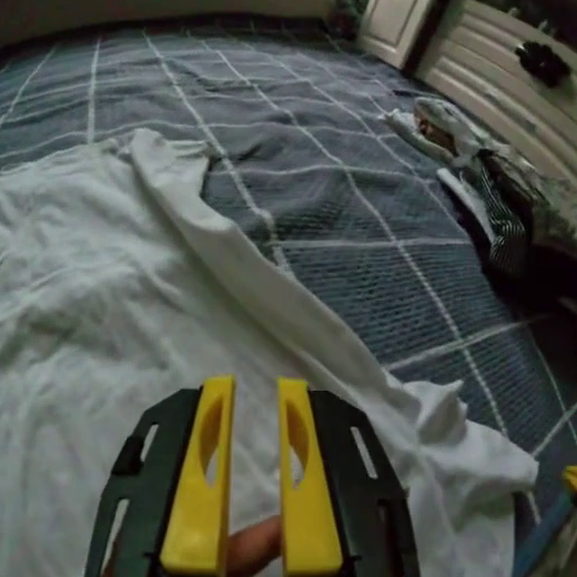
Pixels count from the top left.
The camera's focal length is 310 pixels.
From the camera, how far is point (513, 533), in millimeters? About 229 mm.
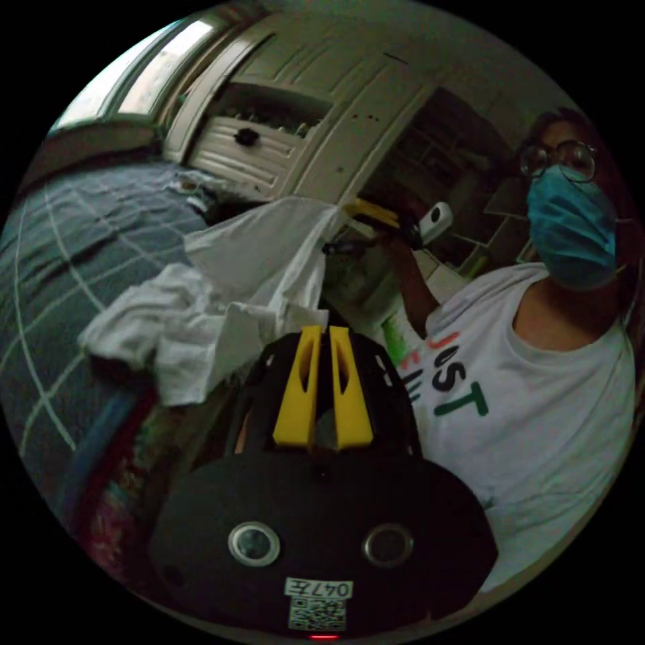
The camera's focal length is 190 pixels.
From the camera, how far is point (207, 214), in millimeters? About 586 mm.
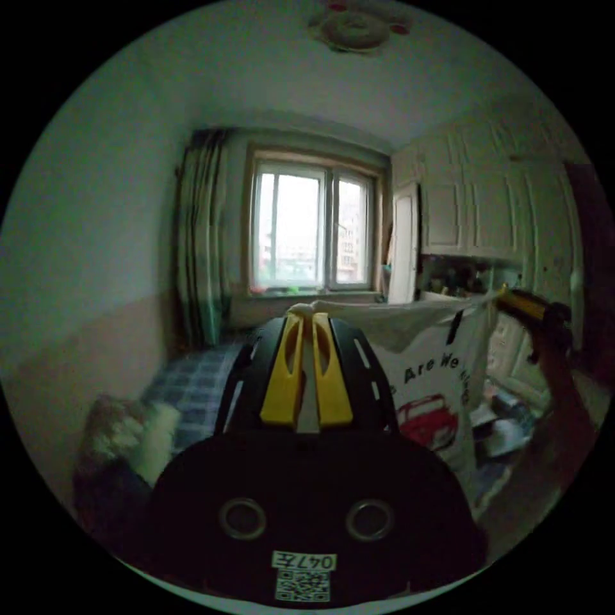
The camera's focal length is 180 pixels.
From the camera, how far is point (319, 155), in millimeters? About 1502 mm.
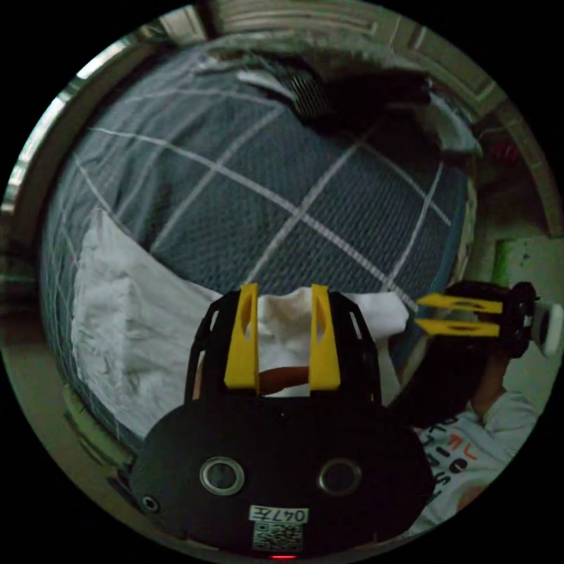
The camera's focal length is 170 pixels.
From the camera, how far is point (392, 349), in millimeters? About 180 mm.
